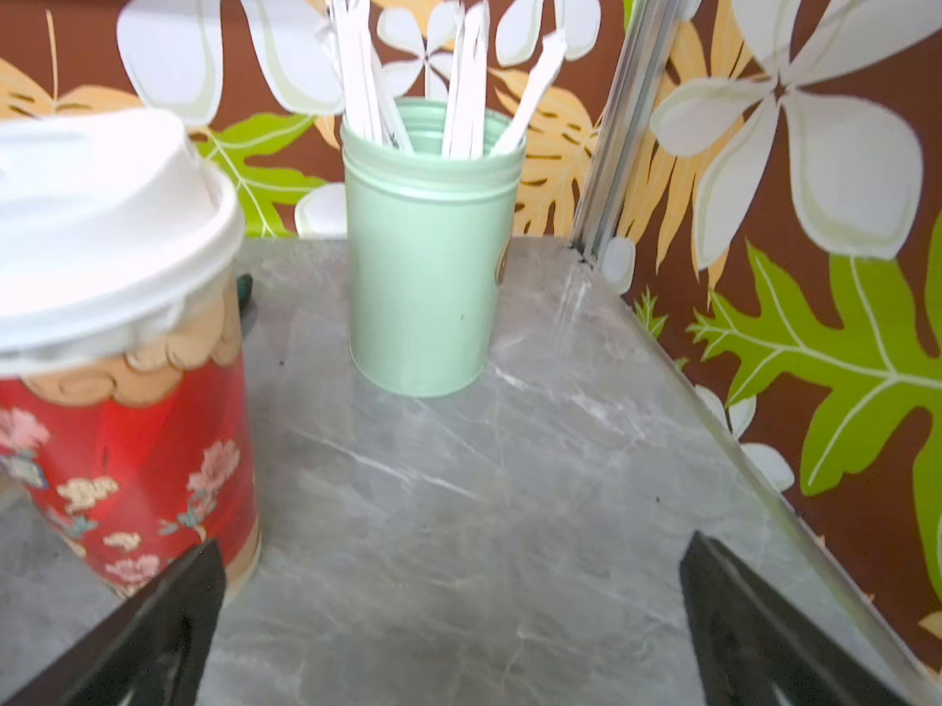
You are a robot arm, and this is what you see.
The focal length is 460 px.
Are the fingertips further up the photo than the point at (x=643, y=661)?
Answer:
Yes
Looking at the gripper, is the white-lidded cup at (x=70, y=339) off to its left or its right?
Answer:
Left
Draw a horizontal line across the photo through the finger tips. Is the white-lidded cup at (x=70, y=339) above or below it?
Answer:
Above
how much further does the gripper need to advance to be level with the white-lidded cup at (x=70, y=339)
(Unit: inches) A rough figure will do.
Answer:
Around 1 in
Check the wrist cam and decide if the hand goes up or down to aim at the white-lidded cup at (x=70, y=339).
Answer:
Up
